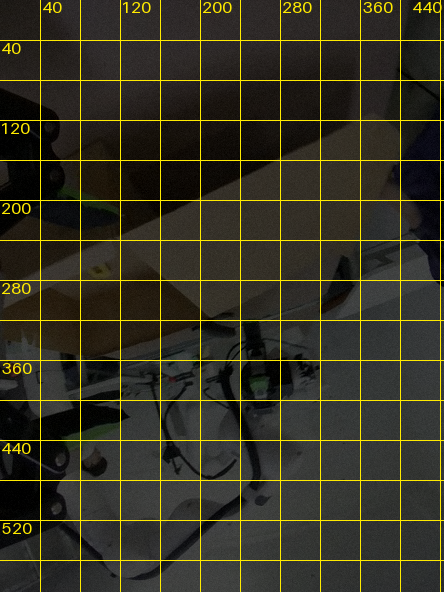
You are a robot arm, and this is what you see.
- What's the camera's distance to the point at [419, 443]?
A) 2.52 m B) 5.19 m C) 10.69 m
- A)
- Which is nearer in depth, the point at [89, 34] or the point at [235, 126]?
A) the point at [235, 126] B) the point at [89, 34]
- B)
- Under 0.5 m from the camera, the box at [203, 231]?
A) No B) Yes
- B)
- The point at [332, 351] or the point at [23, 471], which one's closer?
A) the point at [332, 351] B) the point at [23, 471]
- B)
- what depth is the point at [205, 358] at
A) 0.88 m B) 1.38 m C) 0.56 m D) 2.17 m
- D)
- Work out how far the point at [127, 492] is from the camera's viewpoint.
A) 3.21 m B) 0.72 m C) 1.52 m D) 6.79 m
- A)
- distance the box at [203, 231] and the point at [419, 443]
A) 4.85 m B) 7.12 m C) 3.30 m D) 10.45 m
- C)
